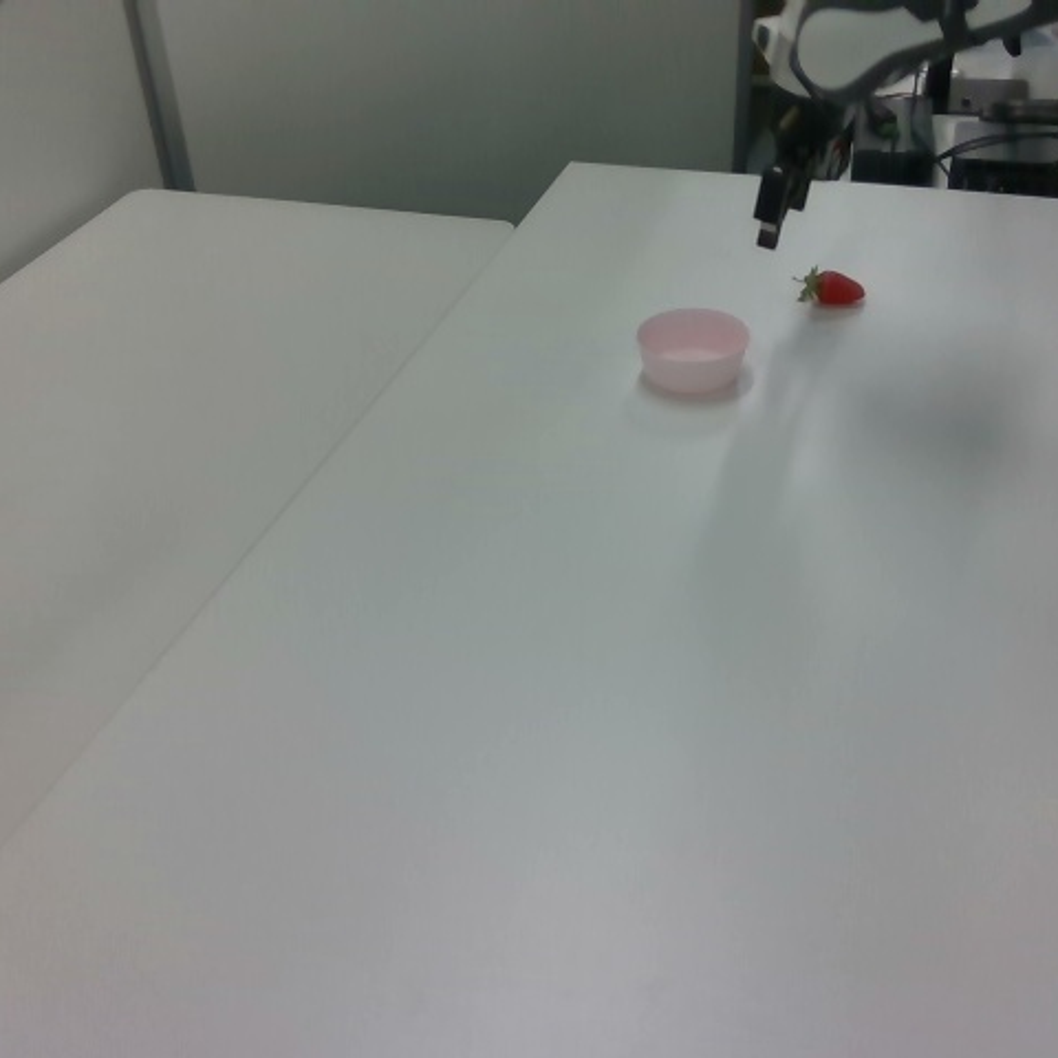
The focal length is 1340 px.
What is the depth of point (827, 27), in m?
1.133
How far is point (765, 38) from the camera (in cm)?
133.2
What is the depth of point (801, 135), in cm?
133.1
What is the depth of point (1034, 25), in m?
1.038
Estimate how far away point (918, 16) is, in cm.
108.2
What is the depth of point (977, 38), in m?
1.063
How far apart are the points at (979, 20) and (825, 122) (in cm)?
27.4
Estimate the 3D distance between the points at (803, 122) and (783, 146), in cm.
3.4
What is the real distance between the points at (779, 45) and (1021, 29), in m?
0.287
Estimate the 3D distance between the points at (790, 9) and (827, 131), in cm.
12.7
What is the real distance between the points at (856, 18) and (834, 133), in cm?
22.7
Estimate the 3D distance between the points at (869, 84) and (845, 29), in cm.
5.2
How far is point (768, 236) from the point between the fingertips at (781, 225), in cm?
5.6
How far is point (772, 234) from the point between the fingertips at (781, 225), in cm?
5.8
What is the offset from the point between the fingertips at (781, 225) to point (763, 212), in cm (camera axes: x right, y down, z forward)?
-3.5, 0.4, -7.8
